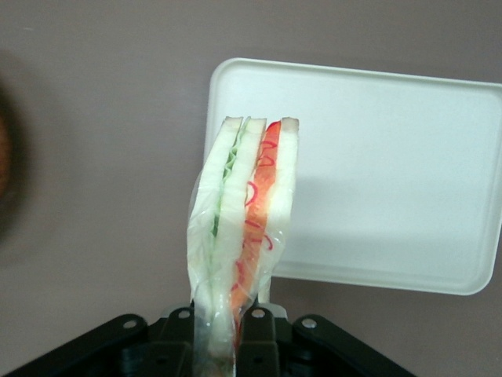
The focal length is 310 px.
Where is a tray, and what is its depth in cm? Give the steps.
Location: (391, 173)
Opposite edges: (343, 282), (364, 71)
Size in pixels = √((364 - 343)² + (282 - 71)²) = 212 px
Real size ≈ 26.8 cm
Distance = focal length × real size / size in pixels = 310 × 26.8 / 212 = 39.2 cm
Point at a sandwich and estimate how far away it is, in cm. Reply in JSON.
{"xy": [245, 213], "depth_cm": 13.8}
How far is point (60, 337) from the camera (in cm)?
41.6
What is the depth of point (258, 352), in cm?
8.9
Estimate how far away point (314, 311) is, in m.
0.403
